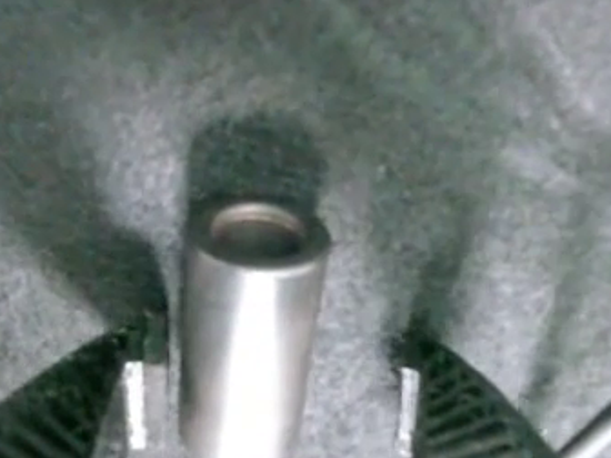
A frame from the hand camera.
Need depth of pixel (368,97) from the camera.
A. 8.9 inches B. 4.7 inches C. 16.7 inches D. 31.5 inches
B
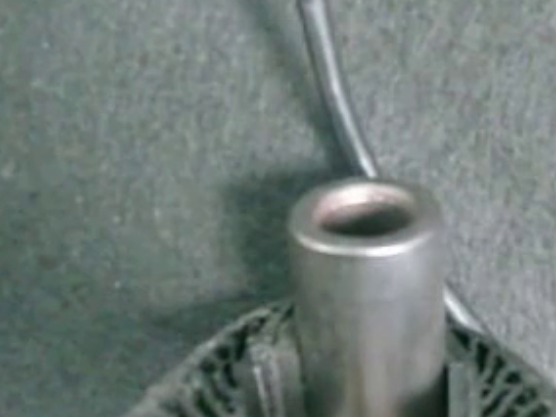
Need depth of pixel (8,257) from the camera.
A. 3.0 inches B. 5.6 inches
B
